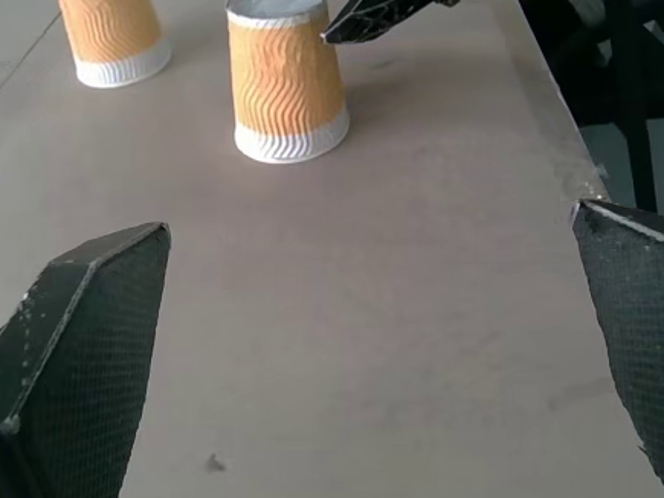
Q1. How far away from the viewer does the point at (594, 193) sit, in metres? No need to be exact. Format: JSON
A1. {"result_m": 0.32}

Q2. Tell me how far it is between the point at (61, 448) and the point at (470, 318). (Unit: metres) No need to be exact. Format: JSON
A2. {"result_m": 0.23}

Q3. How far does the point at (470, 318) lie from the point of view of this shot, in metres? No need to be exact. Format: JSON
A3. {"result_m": 0.27}

